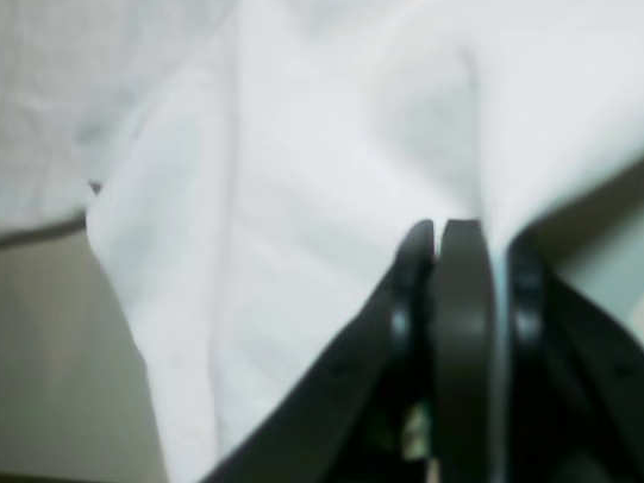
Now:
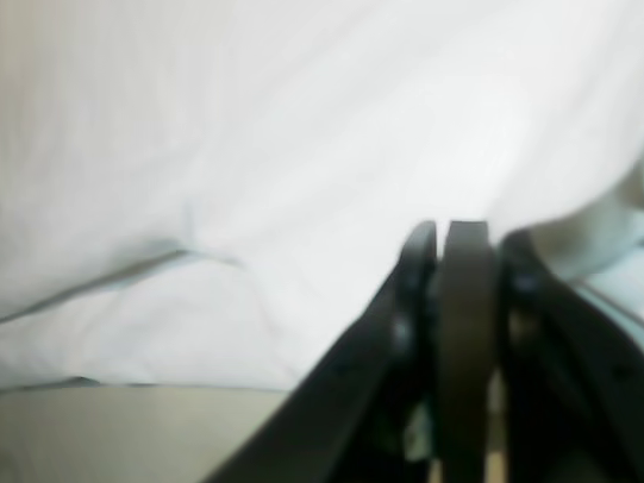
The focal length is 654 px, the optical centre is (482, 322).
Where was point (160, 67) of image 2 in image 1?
out of view
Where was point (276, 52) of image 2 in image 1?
out of view
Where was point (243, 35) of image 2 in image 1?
out of view
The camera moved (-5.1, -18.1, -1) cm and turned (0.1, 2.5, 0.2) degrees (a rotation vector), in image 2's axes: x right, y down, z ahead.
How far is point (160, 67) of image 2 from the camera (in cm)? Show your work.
Same point in image 1: out of view, so can't triangulate
Estimated depth ≈ 25.3 cm
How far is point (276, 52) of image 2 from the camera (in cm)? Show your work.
Same point in image 1: out of view, so can't triangulate
Estimated depth ≈ 21.2 cm
